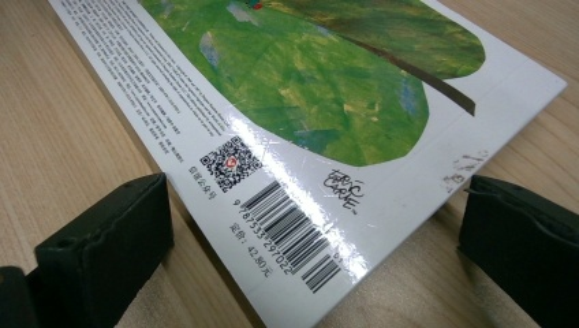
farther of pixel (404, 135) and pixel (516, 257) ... pixel (404, 135)
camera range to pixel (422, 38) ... 11.0 cm
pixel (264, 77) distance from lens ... 10.4 cm
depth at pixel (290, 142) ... 9.2 cm
